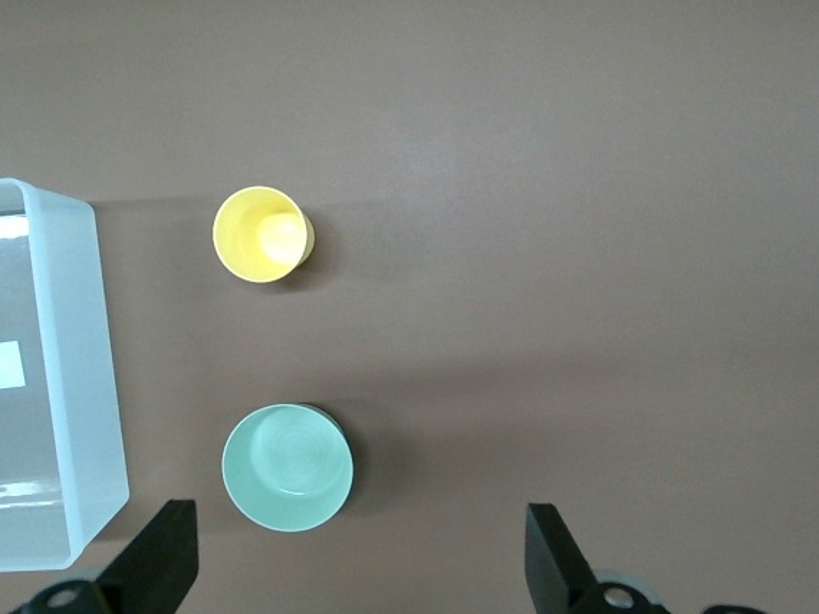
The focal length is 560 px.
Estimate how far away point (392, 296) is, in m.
0.533
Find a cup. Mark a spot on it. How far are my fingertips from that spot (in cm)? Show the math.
Where the fingertips would meet: at (364, 511), depth ≈ 16.4 cm
Cup: at (262, 233), depth ≈ 52.8 cm
Forward = object depth - fingertip depth = 52.8 - 16.4 = 36.4 cm
Right of the fingertips ≈ -12.0 cm
Down from the fingertips ≈ -12.6 cm
Distance = √(forward² + right² + down²) = √(36.4² + (-12.0)² + (-12.6)²) = 40.3 cm
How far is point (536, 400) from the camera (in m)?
0.535
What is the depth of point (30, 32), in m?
0.525
